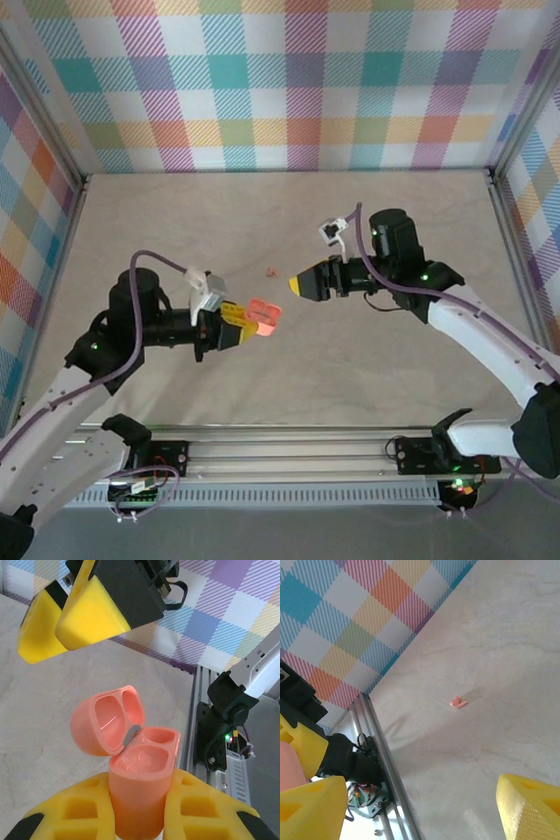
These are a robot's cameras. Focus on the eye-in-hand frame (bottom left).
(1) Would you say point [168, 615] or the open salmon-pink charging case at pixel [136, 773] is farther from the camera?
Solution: I'd go with point [168, 615].
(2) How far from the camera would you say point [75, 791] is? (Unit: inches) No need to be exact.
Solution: 3 inches.
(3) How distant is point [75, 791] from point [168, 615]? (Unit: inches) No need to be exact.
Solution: ~28 inches
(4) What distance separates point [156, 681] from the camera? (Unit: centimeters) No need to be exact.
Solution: Roughly 63 centimeters.
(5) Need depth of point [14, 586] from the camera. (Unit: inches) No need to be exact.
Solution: Roughly 31 inches from the viewpoint.
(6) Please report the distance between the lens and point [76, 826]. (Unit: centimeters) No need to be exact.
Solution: Roughly 5 centimeters.
